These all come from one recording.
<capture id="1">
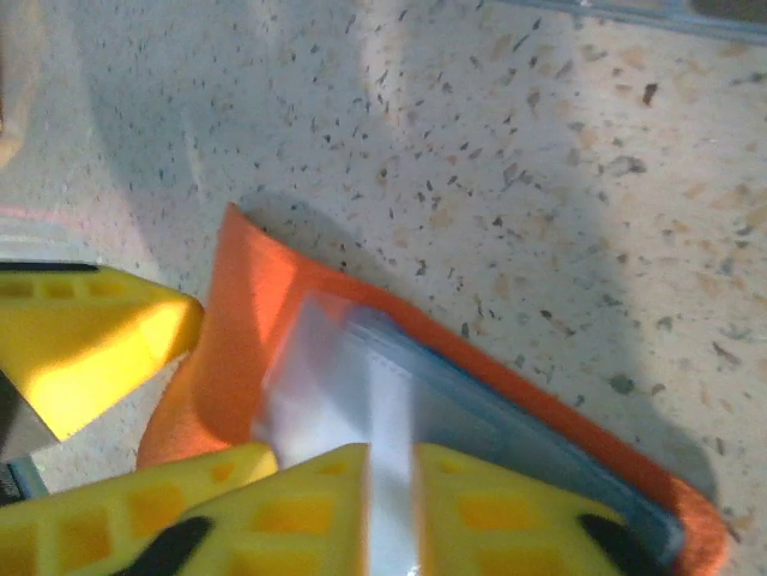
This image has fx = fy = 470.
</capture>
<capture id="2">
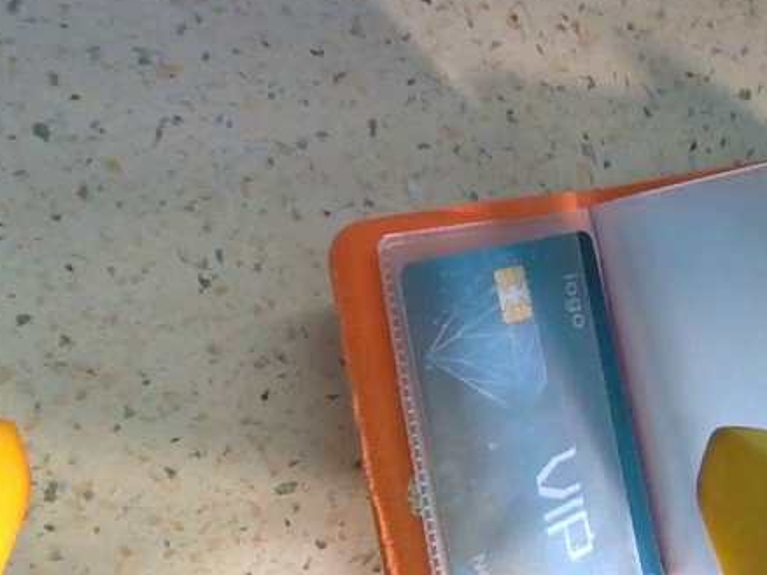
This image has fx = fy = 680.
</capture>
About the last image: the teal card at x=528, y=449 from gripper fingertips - 51 millimetres
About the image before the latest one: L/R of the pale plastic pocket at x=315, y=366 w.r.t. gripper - left
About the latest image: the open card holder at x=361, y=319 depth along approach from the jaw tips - 35 millimetres
